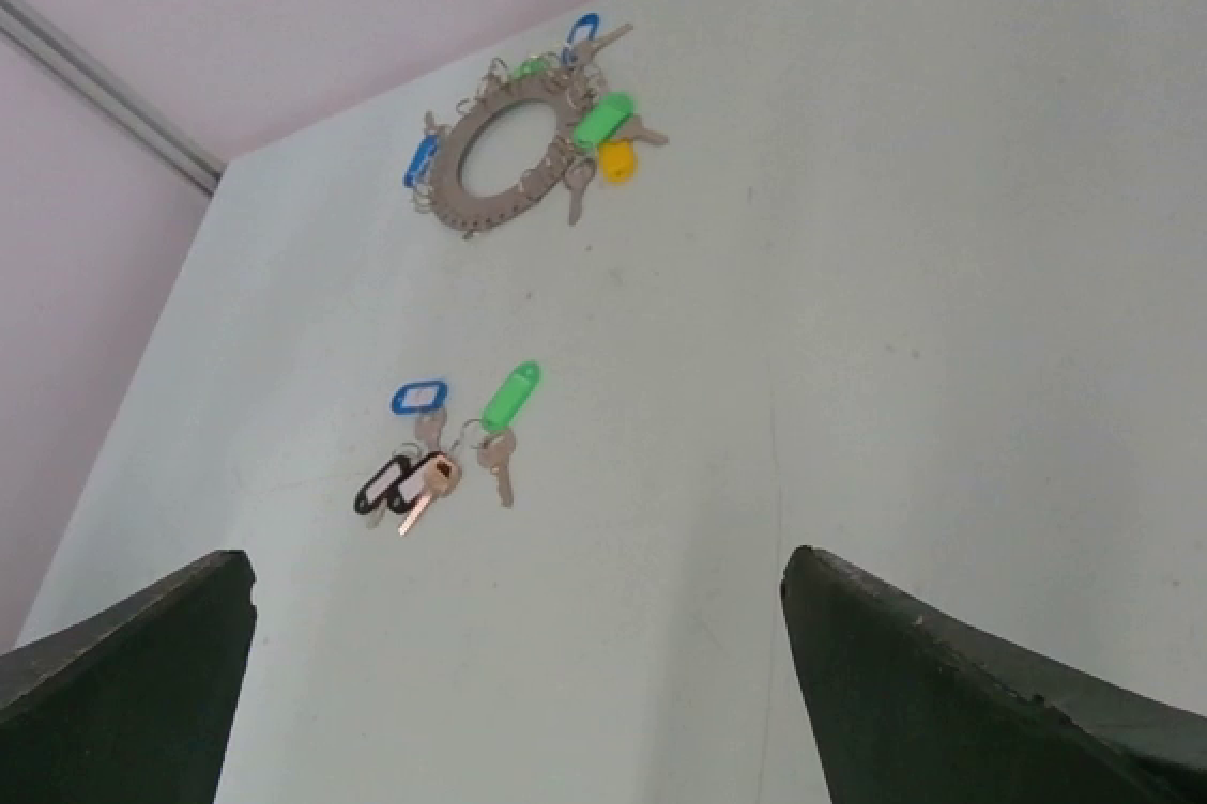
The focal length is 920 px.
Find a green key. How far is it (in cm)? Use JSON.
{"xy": [610, 112], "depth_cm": 60.4}
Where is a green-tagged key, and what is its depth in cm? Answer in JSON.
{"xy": [510, 396], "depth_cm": 54.6}
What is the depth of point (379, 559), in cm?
55.5
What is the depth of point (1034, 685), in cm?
9.0
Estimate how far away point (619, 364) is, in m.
0.510
